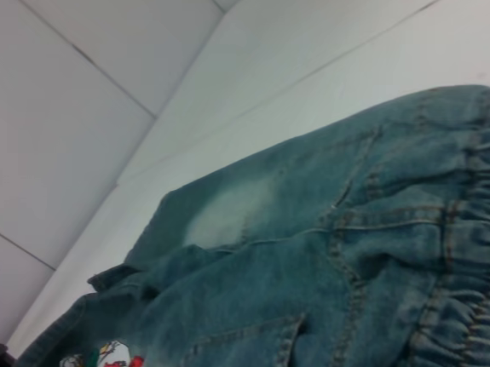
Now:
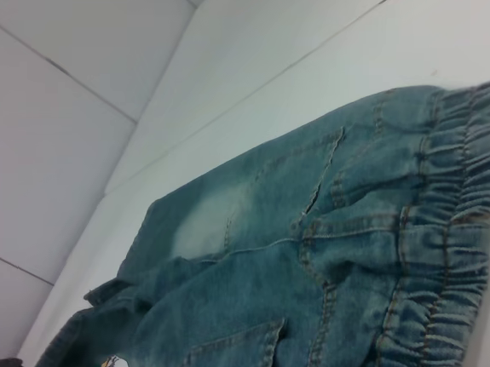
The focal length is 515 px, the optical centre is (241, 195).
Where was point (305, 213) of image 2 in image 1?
[335, 206]
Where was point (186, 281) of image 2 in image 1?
[199, 269]
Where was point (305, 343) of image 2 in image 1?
[328, 339]
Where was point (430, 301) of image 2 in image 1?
[475, 301]
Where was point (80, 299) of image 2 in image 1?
[82, 284]
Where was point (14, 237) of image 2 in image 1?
[21, 218]
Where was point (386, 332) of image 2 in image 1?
[423, 330]
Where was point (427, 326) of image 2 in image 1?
[470, 327]
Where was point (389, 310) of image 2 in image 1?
[428, 306]
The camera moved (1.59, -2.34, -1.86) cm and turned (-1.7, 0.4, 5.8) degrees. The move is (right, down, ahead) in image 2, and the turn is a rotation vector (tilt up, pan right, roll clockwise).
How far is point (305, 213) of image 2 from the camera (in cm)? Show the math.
In image 1: (335, 206)
Lens distortion: small
Corrected for the turn = (335, 206) rotated by (1.7, -0.4, -5.8) degrees = (331, 181)
Shift in y = 181 - 213 = -32 px
Pixels from centre = 181 - 195 = -14 px
Depth = (focal length * move down - pixels from centre * move ahead) / shift = (515 * (-2.34) - (-14) * (-1.86)) / (-32) = (-1205.1 - 26.04) / (-32) = -1231.14 / (-32) = 38.5 cm
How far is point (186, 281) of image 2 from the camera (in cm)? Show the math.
In image 1: (199, 269)
Lens distortion: small
Corrected for the turn = (199, 269) rotated by (1.7, -0.4, -5.8) degrees = (202, 258)
Shift in y = 258 - 281 = -23 px
Pixels from centre = 258 - 195 = 63 px
Depth = (focal length * move down - pixels from centre * move ahead) / shift = (515 * (-2.34) - 63 * (-1.86)) / (-23) = (-1205.1 - (-117.18)) / (-23) = -1087.92 / (-23) = 47.3 cm
